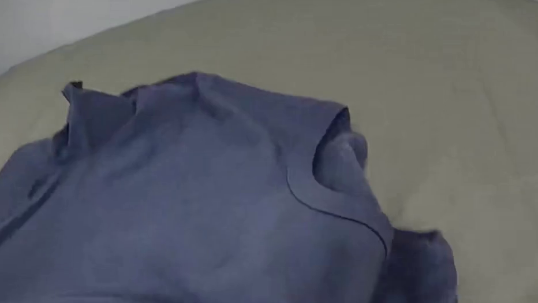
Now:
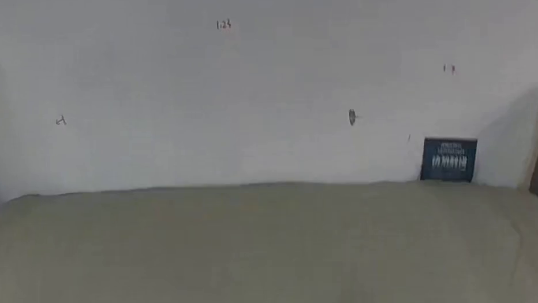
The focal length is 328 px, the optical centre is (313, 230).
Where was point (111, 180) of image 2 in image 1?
[111, 18]
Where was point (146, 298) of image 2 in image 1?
[138, 64]
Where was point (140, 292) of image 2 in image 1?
[131, 62]
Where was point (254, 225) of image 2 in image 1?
[265, 4]
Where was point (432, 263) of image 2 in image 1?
[471, 18]
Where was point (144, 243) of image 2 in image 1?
[141, 37]
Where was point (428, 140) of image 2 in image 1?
out of view
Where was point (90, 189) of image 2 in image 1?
[89, 36]
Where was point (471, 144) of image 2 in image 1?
out of view
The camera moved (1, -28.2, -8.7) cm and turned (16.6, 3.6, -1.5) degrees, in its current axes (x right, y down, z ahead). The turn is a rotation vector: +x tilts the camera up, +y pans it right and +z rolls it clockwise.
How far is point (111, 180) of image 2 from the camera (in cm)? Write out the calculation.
Same point in image 1: (111, 18)
Lens distortion: too large to triangulate
Depth: about 100.5 cm
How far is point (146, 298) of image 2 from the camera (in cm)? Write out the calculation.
Same point in image 1: (138, 64)
Lens distortion: too large to triangulate
Depth: about 58.8 cm
